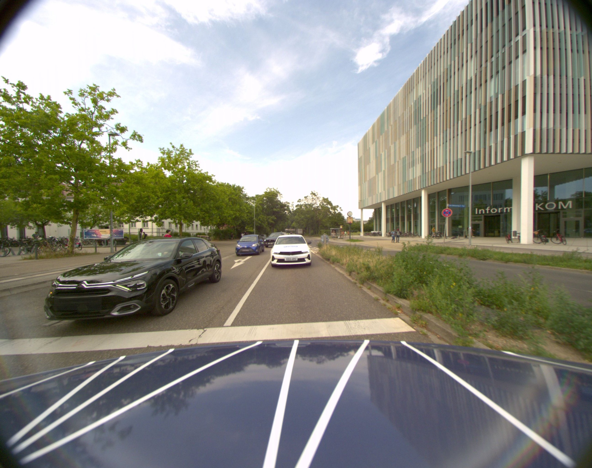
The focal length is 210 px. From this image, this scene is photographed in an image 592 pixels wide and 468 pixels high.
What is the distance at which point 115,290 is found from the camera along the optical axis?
11.1ft

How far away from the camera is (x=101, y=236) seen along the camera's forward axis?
875 inches

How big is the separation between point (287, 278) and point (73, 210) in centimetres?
1500

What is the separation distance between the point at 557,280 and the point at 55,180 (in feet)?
70.3

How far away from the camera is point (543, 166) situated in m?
22.5

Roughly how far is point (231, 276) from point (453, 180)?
32.2 m

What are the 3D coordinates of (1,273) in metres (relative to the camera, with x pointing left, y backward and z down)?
(11.77, -8.29, 1.47)

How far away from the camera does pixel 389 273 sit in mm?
5374

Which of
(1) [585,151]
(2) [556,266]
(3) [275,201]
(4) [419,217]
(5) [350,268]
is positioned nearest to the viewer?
(5) [350,268]

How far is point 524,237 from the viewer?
1929 cm

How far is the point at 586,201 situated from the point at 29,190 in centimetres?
4745

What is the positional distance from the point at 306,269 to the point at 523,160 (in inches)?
956

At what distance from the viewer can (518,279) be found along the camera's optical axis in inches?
281

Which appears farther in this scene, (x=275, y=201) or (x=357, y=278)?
(x=275, y=201)

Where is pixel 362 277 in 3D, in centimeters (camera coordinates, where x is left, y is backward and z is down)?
(-196, -619, 124)

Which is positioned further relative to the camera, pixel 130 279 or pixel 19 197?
pixel 19 197

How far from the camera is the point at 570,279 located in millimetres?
7023

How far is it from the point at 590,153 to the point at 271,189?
219 ft

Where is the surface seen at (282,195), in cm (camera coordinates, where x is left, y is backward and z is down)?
(434, -6352, -1235)

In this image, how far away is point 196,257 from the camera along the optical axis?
19.2 ft

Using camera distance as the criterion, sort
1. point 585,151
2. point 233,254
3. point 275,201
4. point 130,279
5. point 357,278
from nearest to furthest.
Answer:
point 130,279 → point 357,278 → point 233,254 → point 585,151 → point 275,201

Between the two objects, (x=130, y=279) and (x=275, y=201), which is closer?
(x=130, y=279)

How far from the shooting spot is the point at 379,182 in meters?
48.4
